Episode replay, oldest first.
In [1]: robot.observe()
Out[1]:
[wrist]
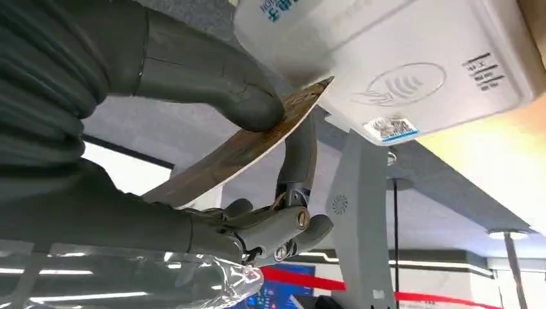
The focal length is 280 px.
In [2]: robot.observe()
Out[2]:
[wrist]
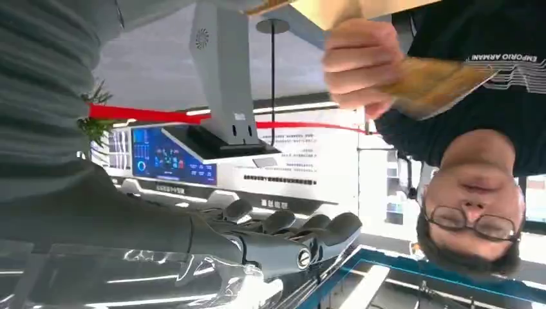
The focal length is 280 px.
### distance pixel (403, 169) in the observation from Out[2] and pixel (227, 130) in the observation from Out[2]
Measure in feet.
4.6 feet

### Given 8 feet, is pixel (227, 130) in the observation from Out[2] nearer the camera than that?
yep

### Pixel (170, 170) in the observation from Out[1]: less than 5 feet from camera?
nope

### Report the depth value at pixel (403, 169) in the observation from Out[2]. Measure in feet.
About 6.6 feet from the camera.

